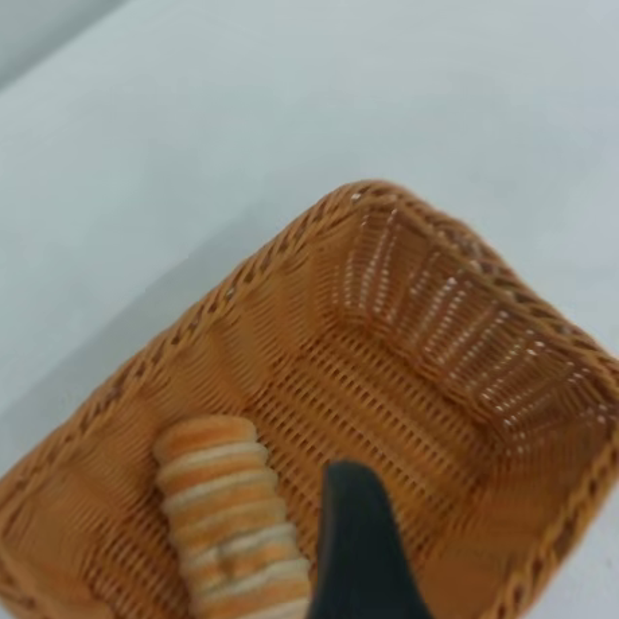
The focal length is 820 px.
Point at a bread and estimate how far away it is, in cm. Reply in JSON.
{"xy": [244, 568], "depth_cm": 40.0}
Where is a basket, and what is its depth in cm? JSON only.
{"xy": [374, 339], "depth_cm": 50.7}
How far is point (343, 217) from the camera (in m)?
0.45
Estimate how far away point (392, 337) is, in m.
0.50
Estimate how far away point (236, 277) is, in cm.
42.1
